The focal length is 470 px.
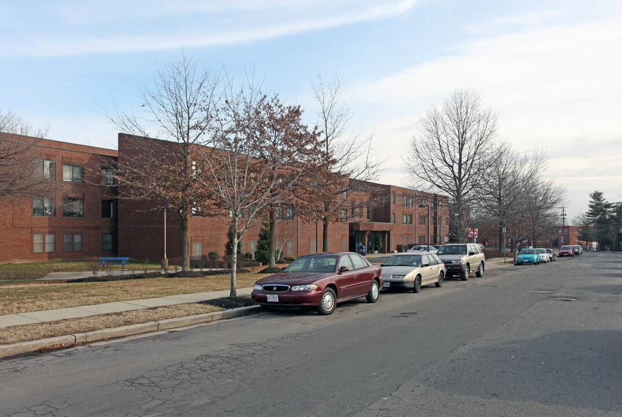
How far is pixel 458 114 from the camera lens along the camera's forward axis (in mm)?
36125

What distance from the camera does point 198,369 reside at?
6617 millimetres

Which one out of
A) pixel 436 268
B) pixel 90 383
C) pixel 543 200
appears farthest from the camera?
pixel 543 200

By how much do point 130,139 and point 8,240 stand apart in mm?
18504

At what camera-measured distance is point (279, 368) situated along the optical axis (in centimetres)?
666

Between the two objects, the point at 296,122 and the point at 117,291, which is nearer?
the point at 117,291

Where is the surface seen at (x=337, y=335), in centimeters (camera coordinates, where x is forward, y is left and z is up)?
(887, -49, -241)

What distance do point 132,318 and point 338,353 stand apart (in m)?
4.83

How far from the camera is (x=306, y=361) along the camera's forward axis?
6.99 metres

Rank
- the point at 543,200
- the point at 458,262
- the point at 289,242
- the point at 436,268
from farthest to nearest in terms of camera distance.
the point at 543,200 > the point at 289,242 > the point at 458,262 > the point at 436,268

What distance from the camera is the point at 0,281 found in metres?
20.0

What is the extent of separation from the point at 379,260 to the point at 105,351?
35.3m

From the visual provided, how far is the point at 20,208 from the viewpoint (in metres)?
33.6

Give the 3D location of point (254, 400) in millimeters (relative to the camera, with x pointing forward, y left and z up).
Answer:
(5289, 635, -2169)

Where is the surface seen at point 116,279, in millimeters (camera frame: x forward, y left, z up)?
(19016, 7927, -2882)

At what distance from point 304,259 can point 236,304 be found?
7.04ft

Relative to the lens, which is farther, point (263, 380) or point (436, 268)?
point (436, 268)

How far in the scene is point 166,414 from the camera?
16.1 feet

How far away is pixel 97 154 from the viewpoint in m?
33.6

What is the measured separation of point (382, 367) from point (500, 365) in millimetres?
1727

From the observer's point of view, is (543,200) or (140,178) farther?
(543,200)

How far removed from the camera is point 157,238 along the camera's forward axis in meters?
35.3

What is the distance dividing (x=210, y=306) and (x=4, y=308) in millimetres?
4659
